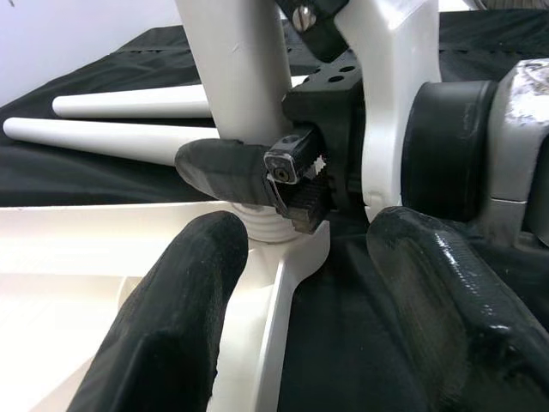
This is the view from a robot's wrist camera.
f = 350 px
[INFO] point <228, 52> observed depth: 0.128 m
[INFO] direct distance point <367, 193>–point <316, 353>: 0.088 m
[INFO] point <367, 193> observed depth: 0.110 m
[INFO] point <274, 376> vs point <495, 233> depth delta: 0.042 m
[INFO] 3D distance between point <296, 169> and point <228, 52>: 0.054 m
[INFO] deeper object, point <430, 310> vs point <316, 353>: Point <316, 353>
